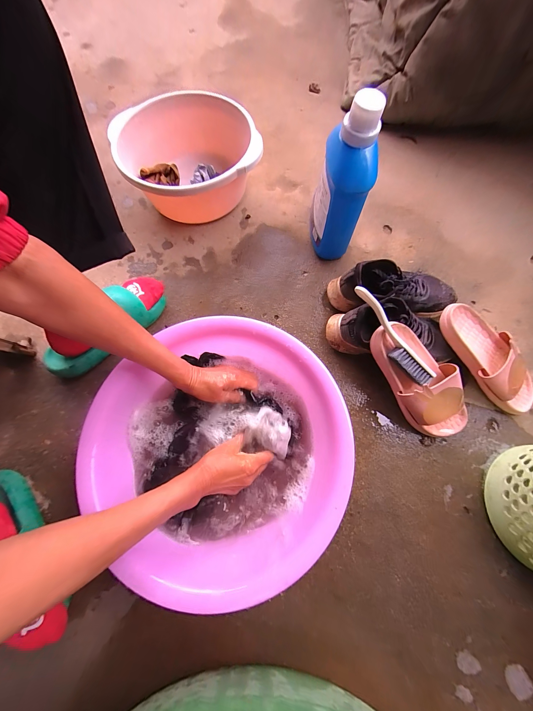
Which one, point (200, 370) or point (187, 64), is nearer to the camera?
point (200, 370)

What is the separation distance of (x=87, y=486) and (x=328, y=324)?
48.0 cm

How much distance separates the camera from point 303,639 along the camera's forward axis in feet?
1.255

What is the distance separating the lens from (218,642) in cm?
38.9

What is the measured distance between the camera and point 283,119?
764 millimetres

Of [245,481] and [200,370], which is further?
[200,370]

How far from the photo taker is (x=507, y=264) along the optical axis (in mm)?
597

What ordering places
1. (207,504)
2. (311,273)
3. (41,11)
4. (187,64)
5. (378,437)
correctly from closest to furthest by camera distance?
(41,11) < (207,504) < (378,437) < (311,273) < (187,64)

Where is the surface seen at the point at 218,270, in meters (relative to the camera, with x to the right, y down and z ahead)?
(-0.113, -0.200, 0.589)

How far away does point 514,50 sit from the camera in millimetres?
571

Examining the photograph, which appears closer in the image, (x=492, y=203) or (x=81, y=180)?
(x=81, y=180)

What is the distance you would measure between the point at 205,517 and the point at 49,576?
0.203 metres

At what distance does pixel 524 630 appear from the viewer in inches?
15.48

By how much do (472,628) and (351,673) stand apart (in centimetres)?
20.3

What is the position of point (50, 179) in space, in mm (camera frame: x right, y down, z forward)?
(-252, -205, 293)

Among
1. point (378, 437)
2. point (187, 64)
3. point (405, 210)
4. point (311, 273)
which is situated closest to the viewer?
point (378, 437)

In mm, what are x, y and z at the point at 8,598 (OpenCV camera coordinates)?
(-204, 192, 199)

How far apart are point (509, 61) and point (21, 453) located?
53.05 inches

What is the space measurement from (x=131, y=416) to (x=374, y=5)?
150.1 cm

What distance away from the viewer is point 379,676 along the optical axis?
36.9 centimetres

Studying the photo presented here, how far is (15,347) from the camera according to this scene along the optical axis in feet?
1.553

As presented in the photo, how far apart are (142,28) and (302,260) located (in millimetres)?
1258

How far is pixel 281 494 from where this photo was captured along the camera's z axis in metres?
0.418
